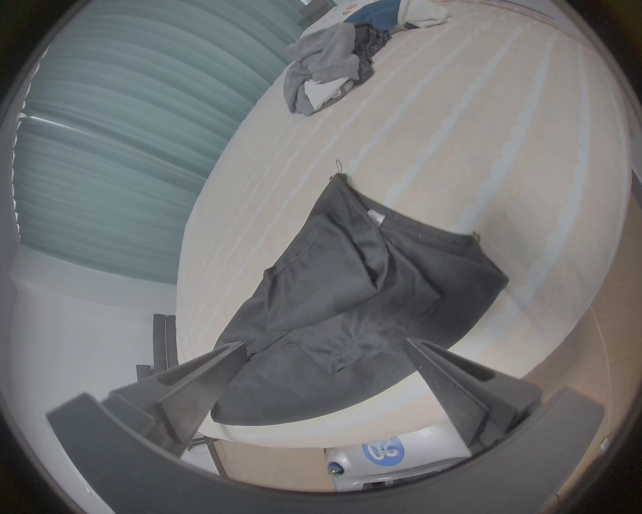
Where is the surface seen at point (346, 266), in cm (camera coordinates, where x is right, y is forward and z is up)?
(2.6, 17.4, -1.0)

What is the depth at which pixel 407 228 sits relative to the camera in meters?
0.152

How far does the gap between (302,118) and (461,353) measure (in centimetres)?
49.6

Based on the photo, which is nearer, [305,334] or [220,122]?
[305,334]

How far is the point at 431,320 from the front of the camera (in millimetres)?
114

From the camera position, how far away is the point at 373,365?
132 millimetres

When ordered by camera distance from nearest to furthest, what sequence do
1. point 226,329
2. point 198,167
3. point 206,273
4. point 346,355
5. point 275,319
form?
point 346,355 < point 275,319 < point 226,329 < point 206,273 < point 198,167

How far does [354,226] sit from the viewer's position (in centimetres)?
18.8

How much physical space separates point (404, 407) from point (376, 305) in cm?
9.5

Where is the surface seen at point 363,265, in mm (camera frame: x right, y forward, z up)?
(40, 159, -8)

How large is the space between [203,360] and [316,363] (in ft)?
0.438

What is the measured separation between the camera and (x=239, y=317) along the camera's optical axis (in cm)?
29.6

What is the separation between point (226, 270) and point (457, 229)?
0.449 metres

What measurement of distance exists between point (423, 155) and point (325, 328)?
21.7 centimetres

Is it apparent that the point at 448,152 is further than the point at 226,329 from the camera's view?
No

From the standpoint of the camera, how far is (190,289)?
639mm

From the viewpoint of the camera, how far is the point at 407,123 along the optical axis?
0.177m

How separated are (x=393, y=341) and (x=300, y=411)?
14.8 centimetres

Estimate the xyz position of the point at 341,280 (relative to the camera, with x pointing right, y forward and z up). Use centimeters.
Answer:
(2.1, 17.0, -2.4)

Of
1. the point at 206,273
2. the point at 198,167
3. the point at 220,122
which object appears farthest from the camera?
the point at 198,167

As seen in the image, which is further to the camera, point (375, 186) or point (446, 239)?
point (375, 186)

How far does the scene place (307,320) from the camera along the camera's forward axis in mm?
184

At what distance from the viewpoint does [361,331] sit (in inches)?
5.81
